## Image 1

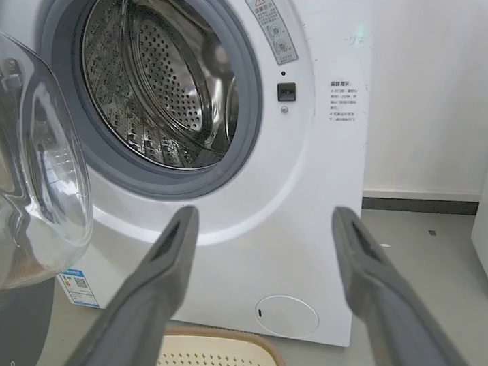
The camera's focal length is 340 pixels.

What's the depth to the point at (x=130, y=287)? approximately 7.9 cm
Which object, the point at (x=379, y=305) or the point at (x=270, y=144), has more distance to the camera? the point at (x=270, y=144)
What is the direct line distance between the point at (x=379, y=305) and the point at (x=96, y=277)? approximately 69.8 cm
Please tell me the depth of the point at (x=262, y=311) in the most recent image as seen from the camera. approximately 58.7 cm
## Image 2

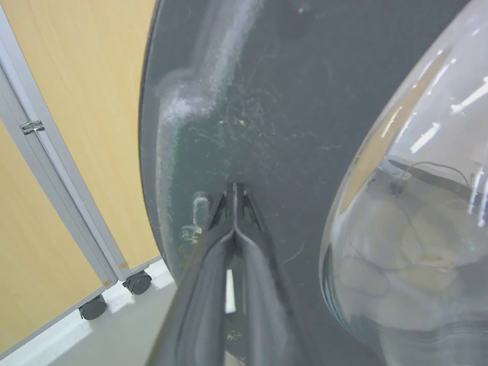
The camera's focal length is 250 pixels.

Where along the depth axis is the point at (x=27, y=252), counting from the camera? approximately 45.9 cm
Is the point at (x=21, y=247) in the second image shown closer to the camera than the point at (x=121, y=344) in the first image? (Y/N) N
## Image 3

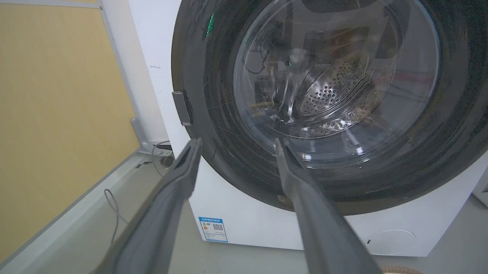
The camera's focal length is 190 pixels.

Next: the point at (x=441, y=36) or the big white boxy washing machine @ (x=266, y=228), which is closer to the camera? the point at (x=441, y=36)
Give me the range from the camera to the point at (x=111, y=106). approximately 84.8 cm
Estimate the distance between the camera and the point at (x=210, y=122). approximately 32.5 cm
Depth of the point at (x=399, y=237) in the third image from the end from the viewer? approximately 86.7 cm
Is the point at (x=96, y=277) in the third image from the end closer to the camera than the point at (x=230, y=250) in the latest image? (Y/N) N
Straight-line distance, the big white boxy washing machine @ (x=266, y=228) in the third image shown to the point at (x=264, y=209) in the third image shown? approximately 7.1 cm
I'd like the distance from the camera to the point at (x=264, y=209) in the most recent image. approximately 43.9 cm
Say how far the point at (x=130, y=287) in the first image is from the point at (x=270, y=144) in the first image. approximately 38.6 cm
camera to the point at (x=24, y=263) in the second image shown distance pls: approximately 46.1 cm
